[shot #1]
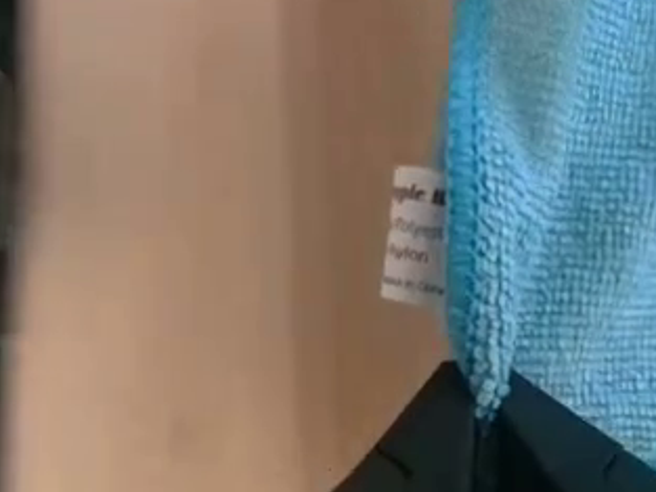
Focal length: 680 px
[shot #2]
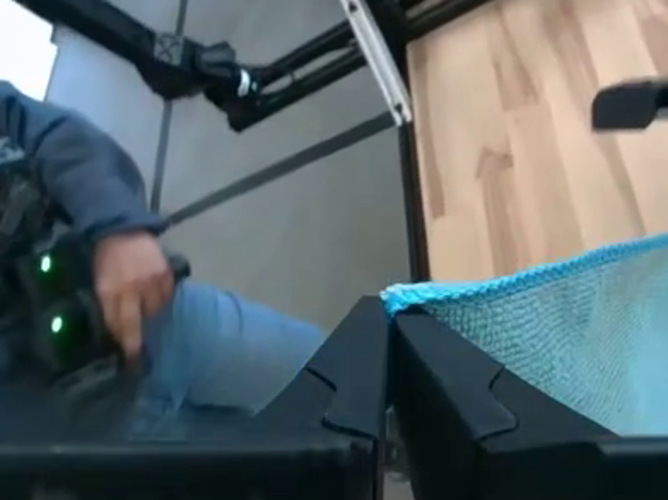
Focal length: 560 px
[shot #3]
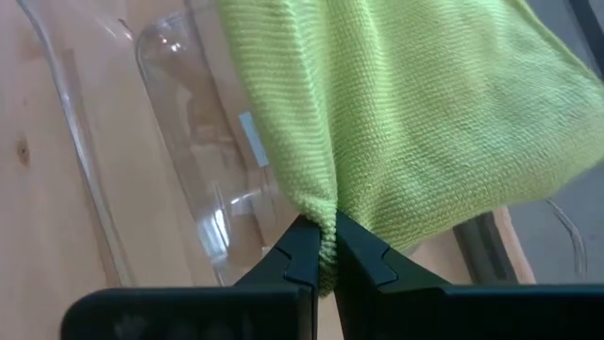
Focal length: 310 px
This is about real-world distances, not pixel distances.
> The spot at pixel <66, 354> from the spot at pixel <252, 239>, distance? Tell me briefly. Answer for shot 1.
That's roughly 5.0 centimeters.
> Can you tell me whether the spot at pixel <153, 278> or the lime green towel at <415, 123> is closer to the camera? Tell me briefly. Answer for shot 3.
Looks like the lime green towel at <415, 123>.
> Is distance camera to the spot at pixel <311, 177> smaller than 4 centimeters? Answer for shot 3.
no
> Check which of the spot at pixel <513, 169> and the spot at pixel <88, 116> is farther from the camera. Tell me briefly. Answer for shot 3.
I'd go with the spot at pixel <88, 116>.
